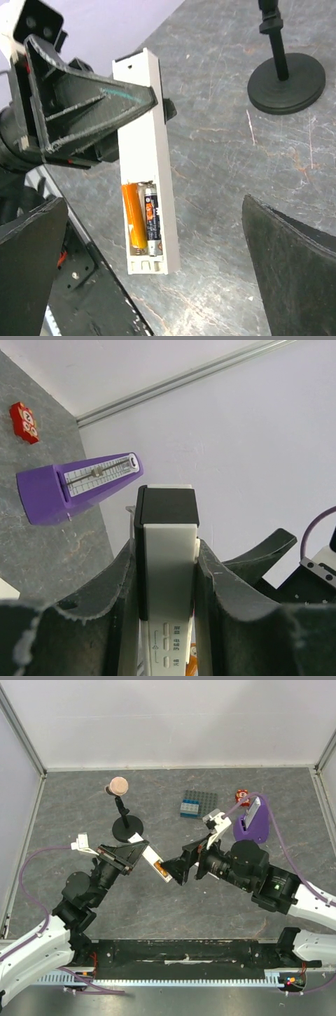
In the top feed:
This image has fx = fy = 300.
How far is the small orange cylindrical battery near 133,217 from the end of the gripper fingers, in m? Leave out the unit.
0.050

